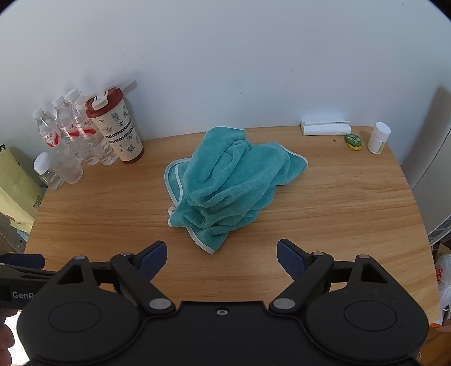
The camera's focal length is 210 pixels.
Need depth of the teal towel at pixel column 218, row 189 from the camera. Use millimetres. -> Roughly 325 mm.
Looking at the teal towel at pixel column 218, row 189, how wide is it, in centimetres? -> Roughly 20 cm.
